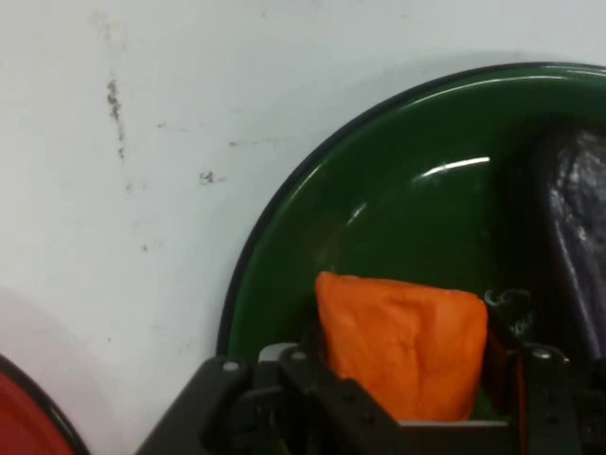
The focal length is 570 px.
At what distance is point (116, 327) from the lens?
0.240 meters

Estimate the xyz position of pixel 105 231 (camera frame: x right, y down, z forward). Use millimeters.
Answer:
(-86, 2, 249)

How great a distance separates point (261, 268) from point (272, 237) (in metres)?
0.013

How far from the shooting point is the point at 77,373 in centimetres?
24.0

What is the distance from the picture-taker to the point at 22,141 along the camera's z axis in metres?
0.262

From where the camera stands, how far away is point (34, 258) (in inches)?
9.90

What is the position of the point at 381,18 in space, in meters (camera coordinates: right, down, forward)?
(0.033, -0.089, 0.247)

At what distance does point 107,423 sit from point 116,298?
50mm

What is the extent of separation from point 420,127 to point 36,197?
0.169 meters

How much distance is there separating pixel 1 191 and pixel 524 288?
0.228m

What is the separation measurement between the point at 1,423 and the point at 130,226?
0.311 ft

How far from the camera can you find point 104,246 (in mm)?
248

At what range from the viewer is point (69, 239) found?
0.823 feet

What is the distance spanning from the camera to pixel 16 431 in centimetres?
23.4

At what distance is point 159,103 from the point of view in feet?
0.836

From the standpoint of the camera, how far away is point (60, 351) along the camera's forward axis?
9.55 inches

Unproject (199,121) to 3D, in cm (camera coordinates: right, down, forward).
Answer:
(-4.6, -4.6, 25.1)

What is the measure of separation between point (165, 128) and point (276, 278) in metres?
0.085
